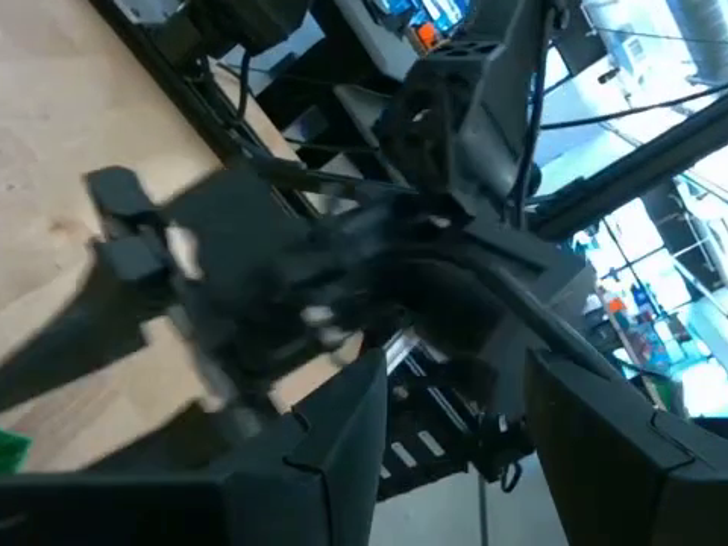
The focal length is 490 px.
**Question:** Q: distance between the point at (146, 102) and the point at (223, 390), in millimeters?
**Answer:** approximately 372 millimetres

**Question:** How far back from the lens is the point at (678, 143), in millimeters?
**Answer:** approximately 446 millimetres

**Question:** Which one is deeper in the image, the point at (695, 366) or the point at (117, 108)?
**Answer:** the point at (695, 366)

